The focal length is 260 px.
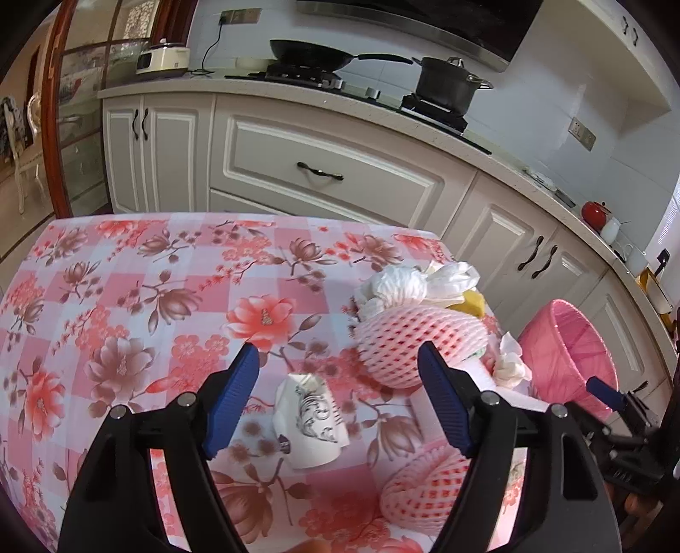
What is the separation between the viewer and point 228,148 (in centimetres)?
66.3

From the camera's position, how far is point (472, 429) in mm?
63

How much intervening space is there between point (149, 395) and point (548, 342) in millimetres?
495

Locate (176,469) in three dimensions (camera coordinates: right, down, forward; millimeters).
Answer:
(-41, 48, 43)

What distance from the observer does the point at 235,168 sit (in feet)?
2.303

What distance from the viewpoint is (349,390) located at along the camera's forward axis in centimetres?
23.5

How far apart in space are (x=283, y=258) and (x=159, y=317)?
17.9 centimetres

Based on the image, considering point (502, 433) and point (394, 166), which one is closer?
point (502, 433)

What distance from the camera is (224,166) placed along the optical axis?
704mm

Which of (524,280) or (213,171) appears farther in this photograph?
(213,171)

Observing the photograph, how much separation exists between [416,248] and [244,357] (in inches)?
16.33

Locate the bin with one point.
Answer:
(570, 357)

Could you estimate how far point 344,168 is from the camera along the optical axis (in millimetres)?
626

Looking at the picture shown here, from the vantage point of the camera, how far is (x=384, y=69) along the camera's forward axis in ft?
2.752

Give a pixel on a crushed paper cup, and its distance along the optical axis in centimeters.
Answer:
(310, 419), 14.9 centimeters

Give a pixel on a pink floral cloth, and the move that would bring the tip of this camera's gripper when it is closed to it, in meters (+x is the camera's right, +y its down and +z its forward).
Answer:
(128, 298), offset (-0.241, -0.014, 0.098)

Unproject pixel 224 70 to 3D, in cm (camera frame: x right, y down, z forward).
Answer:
(-57.6, -106.0, 91.5)

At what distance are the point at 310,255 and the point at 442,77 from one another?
707mm

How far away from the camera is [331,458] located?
14.2 centimetres

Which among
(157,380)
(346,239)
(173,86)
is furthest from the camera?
(173,86)
